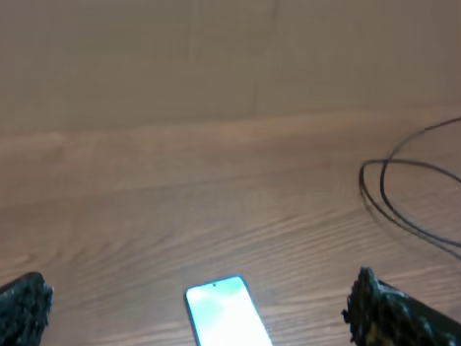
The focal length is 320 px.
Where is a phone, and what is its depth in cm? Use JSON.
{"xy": [229, 328], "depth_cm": 34.7}
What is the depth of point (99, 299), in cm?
36.9
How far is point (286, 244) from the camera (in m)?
0.44
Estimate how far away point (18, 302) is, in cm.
8.1
